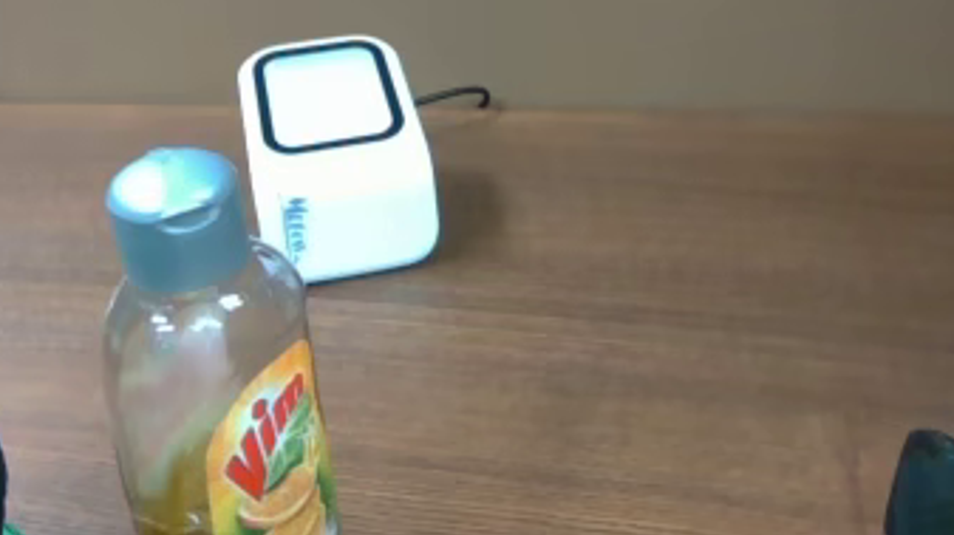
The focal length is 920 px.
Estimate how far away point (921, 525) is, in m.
0.09
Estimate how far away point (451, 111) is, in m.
0.64
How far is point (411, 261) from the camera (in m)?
0.47
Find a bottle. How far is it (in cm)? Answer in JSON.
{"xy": [208, 338], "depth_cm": 22.9}
